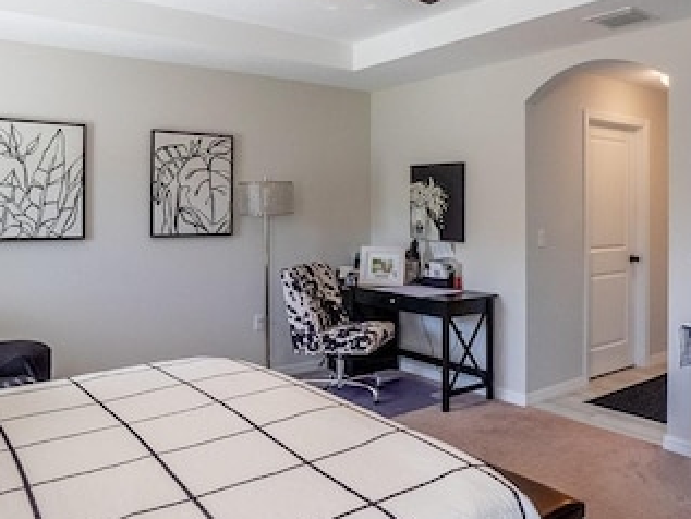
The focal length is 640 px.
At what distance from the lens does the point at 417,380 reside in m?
5.10

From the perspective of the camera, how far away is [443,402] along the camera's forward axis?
4321 millimetres

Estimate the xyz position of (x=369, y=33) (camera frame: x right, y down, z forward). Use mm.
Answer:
(184, -1584, 4394)

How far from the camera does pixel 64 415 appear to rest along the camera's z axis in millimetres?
2150

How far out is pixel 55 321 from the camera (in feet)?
14.2

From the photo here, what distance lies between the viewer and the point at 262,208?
477 cm

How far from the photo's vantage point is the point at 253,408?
2.12 metres

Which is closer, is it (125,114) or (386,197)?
(125,114)

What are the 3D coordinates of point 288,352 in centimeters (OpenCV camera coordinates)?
(-43, 73, 527)

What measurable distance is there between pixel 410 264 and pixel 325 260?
769mm

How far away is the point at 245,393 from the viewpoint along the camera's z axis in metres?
2.30

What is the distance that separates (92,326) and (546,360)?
3.11 metres

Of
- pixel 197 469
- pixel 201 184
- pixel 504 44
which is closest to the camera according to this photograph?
pixel 197 469

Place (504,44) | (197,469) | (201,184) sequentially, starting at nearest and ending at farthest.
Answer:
(197,469) < (504,44) < (201,184)

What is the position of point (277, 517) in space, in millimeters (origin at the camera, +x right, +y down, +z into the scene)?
(-130, 530, 1372)

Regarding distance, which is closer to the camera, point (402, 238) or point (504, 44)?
point (504, 44)

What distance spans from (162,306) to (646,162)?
13.2ft

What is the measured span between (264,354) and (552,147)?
2.70 meters

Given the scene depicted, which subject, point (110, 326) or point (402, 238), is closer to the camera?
point (110, 326)

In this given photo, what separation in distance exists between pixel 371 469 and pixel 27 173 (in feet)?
11.2

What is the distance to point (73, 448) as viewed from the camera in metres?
1.86

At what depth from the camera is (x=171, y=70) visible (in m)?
4.61

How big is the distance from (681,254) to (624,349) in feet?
6.51
